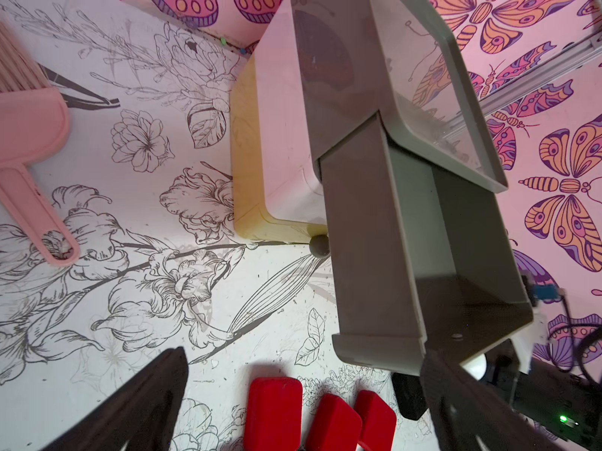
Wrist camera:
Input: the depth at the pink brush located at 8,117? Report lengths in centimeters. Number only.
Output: 19.9
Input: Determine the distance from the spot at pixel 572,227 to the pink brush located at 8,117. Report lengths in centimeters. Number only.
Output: 90.1
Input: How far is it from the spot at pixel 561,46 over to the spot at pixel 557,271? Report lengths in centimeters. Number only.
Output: 45.9
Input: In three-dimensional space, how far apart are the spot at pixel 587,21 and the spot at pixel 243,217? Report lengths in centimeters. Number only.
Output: 74.7
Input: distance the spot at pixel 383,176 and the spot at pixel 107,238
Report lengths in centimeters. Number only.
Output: 23.0
